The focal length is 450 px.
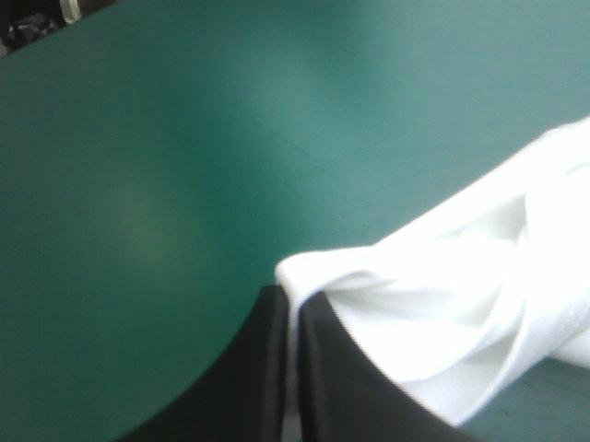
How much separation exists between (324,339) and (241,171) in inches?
13.75

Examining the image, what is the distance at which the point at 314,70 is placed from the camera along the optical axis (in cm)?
45.5

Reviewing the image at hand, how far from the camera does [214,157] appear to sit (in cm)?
44.3

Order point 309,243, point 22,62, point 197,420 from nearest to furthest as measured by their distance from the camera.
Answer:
point 197,420, point 309,243, point 22,62

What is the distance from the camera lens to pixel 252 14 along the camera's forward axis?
0.503 m

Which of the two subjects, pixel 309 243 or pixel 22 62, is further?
pixel 22 62

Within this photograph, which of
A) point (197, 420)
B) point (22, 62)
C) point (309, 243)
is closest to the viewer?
point (197, 420)

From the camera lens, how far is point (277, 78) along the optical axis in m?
0.462

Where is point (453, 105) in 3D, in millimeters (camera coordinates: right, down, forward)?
(144, -83, 407)

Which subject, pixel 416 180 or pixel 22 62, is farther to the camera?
pixel 22 62

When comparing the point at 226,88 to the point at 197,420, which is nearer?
the point at 197,420

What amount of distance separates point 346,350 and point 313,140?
0.351 m

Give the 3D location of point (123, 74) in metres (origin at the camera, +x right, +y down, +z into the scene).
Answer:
(-0.187, -0.139, 0.513)

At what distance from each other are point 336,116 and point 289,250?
0.136 meters

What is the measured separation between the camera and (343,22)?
1.538 feet

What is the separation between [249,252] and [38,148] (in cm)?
27.8

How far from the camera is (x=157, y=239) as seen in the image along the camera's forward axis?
1.380 feet

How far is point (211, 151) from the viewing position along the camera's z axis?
44.6 centimetres

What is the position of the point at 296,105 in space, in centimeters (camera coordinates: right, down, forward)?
(0.5, -9.1, 44.4)

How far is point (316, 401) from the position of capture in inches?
2.76

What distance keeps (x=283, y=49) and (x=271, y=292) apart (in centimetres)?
40.5

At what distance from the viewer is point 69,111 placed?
1.671 ft

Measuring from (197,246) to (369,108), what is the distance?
202 millimetres
